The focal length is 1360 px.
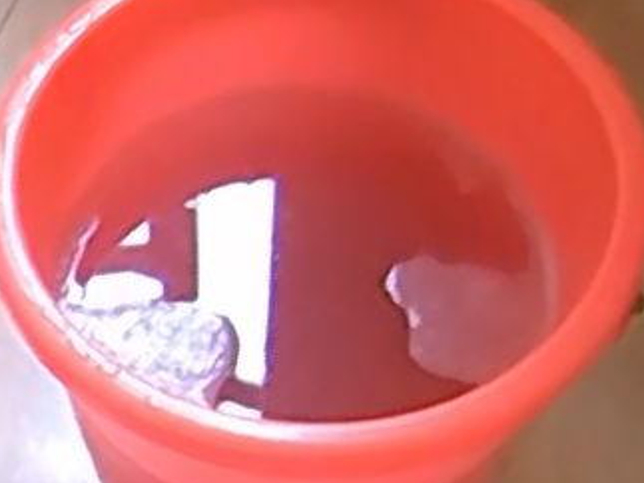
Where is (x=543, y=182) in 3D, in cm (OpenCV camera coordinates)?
(11.6, -3.2, 74.5)

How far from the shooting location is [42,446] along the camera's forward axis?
0.90 metres

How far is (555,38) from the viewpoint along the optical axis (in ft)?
2.37

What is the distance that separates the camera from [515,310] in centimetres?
74.3

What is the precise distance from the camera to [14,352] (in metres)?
0.93

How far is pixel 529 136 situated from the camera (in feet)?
2.45

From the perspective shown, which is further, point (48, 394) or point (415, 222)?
point (48, 394)

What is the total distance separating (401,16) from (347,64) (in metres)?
0.05

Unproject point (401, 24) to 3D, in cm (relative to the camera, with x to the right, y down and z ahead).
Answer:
(4.5, -12.2, 77.6)

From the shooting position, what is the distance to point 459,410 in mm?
581

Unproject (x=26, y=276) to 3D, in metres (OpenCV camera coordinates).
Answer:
(-0.133, 0.016, 0.608)

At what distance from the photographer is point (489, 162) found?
0.77 meters

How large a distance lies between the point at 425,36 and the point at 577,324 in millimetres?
225

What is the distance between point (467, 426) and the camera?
58.3cm

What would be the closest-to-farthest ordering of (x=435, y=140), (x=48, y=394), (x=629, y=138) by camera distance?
1. (x=629, y=138)
2. (x=435, y=140)
3. (x=48, y=394)

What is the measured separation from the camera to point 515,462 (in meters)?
0.91

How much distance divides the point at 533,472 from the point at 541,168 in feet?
0.82

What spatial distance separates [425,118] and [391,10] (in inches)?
2.55

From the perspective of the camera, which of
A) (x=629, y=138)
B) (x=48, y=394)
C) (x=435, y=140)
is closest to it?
(x=629, y=138)

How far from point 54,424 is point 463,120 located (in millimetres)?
345

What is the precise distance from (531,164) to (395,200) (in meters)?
0.10

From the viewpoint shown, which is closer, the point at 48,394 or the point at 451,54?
the point at 451,54
